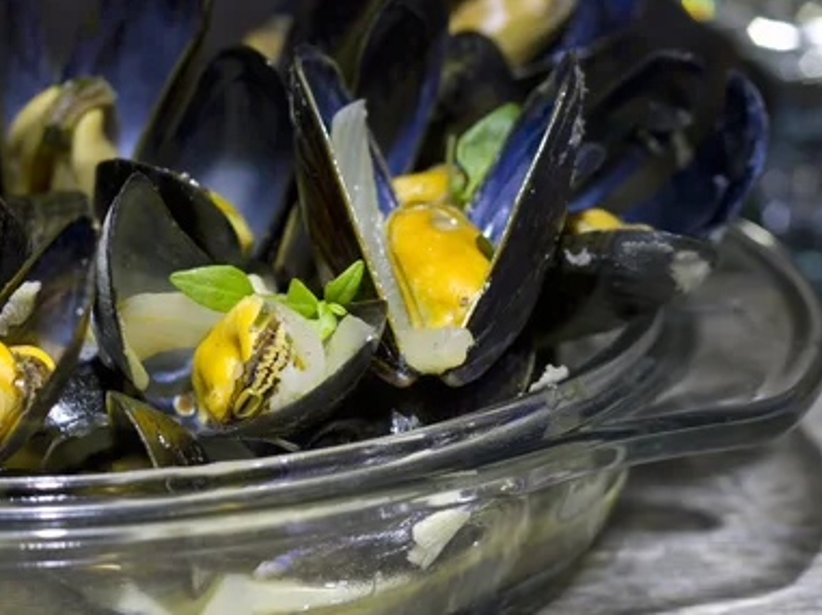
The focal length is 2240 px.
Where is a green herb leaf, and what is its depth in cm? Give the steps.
Pixel: (482, 147)
Edge pixels: (456, 199), (508, 104)
Size in pixels = √((508 − 456)² + (199 − 104)²) = 108 px
Actual size ≈ 2.0 cm
Distance from the camera = focal length × actual size ÷ size in pixels = 2240 × 2.0 ÷ 108 = 41.5 cm
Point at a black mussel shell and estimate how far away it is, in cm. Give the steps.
Pixel: (492, 208)
Edge pixels: (298, 165), (557, 234)
Size in pixels = √((557 − 298)² + (234 − 165)²) = 268 px
Actual size ≈ 4.4 cm
Distance from the camera = focal length × actual size ÷ size in pixels = 2240 × 4.4 ÷ 268 = 36.8 cm
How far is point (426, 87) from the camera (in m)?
0.420
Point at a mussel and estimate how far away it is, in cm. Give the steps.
Pixel: (439, 240)
Edge pixels: (292, 89), (529, 309)
Size in pixels = √((529 − 292)² + (309 − 89)²) = 323 px
Actual size ≈ 5.4 cm
Distance from the camera = focal length × actual size ÷ size in pixels = 2240 × 5.4 ÷ 323 = 37.4 cm
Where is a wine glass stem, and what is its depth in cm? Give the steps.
Pixel: (812, 178)
Edge pixels: (810, 83), (814, 279)
Size in pixels = √((814 − 810)² + (279 − 83)²) = 196 px
Actual size ≈ 5.9 cm
Distance from the camera = focal length × actual size ÷ size in pixels = 2240 × 5.9 ÷ 196 = 67.4 cm
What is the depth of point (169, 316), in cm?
36.7
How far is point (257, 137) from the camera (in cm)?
40.7
